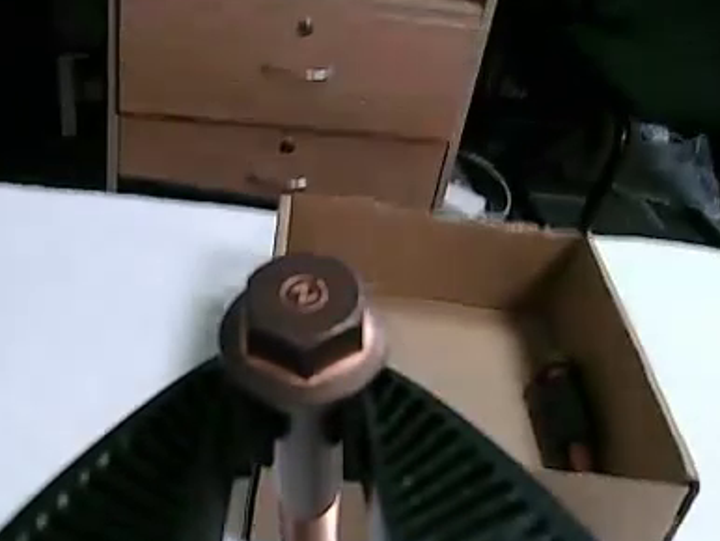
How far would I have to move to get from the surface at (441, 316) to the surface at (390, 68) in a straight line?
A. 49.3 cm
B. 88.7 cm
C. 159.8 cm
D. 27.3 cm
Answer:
B
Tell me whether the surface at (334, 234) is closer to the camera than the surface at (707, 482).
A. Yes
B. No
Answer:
B
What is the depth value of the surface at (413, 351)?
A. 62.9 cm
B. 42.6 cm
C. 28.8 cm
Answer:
B
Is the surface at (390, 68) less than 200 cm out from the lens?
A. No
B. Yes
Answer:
B
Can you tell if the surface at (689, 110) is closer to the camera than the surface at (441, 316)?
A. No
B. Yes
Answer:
A
